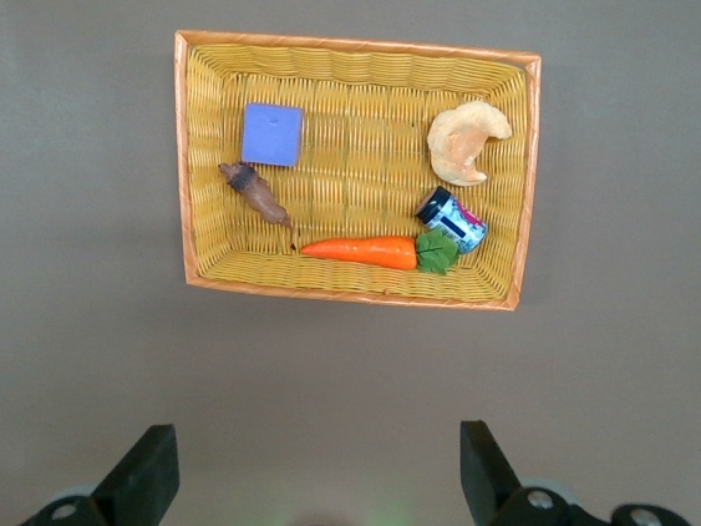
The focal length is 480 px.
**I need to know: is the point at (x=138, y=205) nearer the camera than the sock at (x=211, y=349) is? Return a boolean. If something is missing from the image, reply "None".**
None

**Does this frame include the tape? Return a boolean.**
False

**How far is the point at (x=156, y=289) from where the picture was taken?**
Around 63.6 cm.

**Tell me how far it is between the point at (x=625, y=486) and the point at (x=242, y=367).**
Around 56.1 cm.

**Locate the orange woven tray with one point. If something is missing from the image, reply "None".**
(x=352, y=46)

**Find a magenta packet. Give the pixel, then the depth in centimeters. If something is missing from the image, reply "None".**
None

